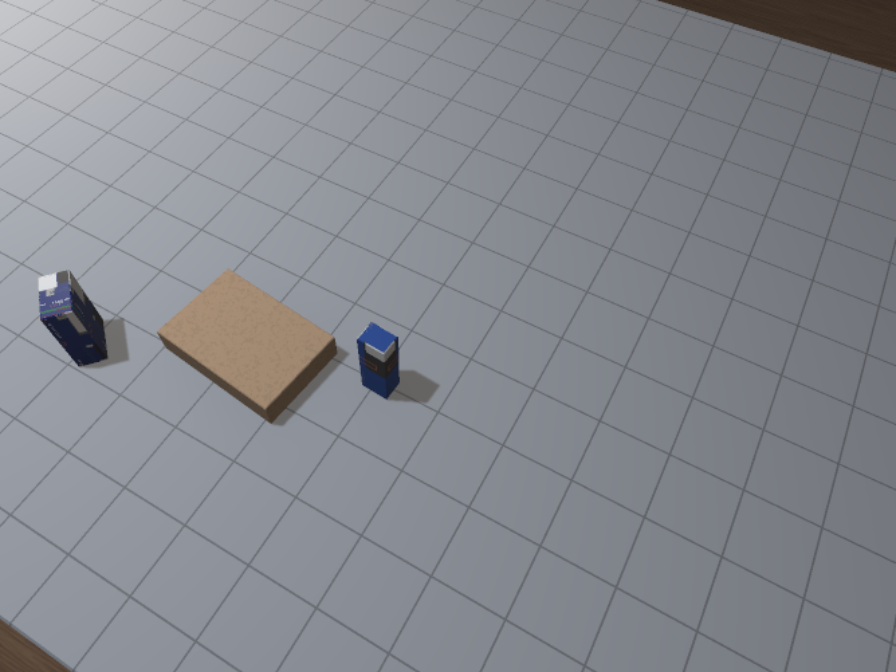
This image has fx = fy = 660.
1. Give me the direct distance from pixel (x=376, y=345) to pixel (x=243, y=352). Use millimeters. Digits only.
121
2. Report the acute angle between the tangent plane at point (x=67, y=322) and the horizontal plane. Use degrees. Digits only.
90
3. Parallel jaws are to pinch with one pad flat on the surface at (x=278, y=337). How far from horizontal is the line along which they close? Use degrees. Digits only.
90
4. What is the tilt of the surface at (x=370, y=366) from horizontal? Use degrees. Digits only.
90
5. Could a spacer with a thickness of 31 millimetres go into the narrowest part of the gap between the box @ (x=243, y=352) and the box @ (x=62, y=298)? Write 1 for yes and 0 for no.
1
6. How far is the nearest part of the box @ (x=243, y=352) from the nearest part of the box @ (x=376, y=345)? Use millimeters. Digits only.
36
